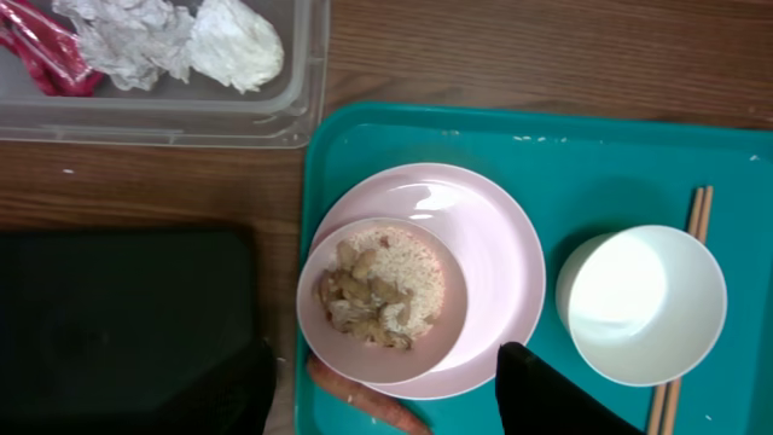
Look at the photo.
- I need the approach-axis distance from the fingertips to the white plate at <439, 195>.
- around 0.217 metres
- I need the approach-axis distance from the fingertips to the carrot at <366, 399>.
- around 0.141 metres
- pointing line of jaws within 0.03 metres of the white plate at <439, 195>
Reply YES or NO.
- NO
- In this wrist-cam shot, is the carrot at <366, 399> right of the fingers? Reply YES or NO.
- NO
